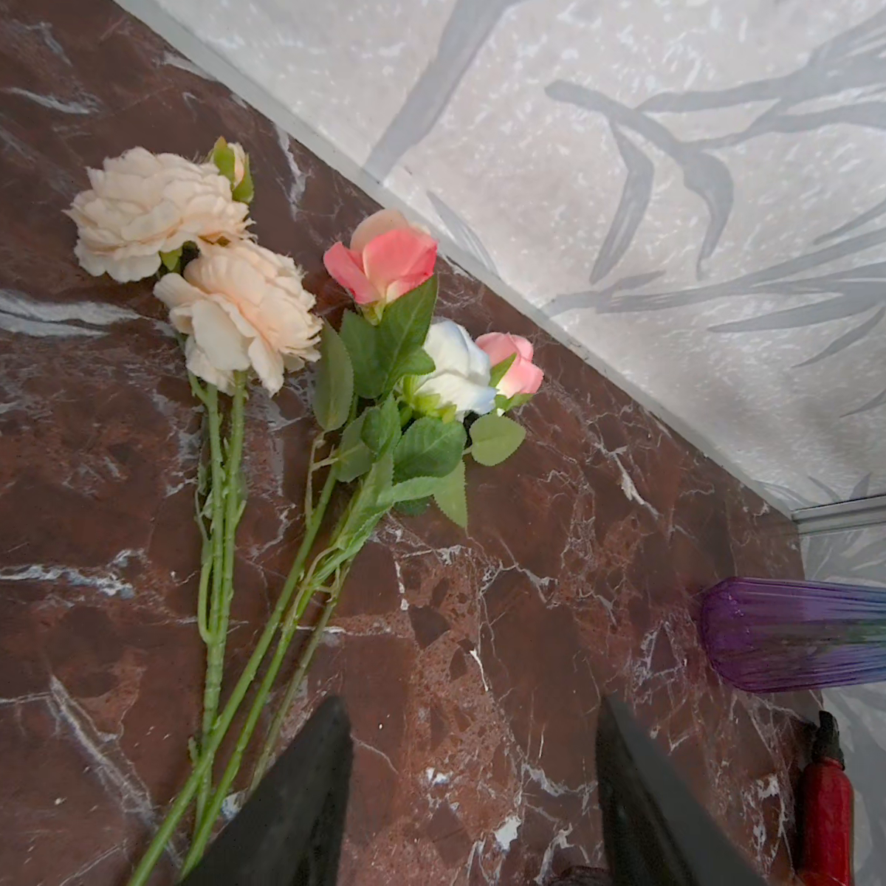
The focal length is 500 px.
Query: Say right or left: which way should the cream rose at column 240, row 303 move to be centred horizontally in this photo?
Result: Right
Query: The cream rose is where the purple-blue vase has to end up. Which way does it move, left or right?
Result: Left
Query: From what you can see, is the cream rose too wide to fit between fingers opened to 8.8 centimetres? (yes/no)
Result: No
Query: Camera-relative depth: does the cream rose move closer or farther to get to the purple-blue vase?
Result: Farther
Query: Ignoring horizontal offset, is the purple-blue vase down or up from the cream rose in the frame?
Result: Down
